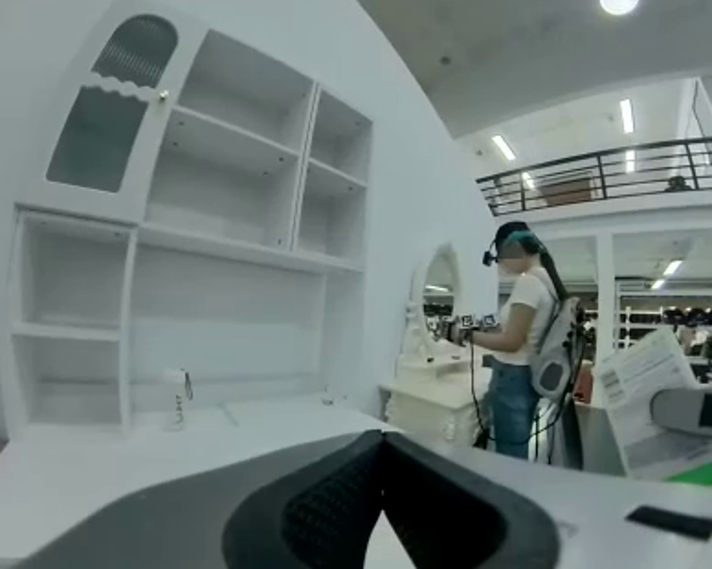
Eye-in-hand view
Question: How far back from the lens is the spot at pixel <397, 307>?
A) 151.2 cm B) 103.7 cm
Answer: A) 151.2 cm

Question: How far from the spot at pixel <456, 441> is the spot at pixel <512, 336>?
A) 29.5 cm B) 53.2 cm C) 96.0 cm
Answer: B) 53.2 cm

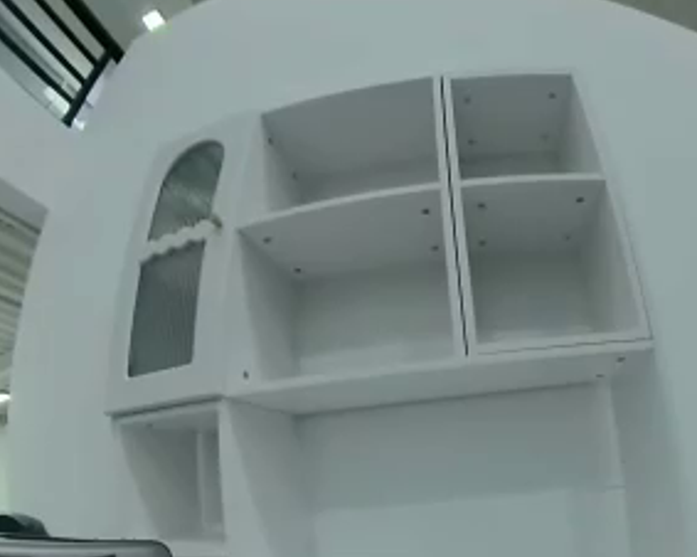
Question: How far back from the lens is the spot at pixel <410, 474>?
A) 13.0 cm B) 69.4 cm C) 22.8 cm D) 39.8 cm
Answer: B) 69.4 cm

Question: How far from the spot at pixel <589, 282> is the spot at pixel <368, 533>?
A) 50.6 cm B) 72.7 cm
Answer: B) 72.7 cm

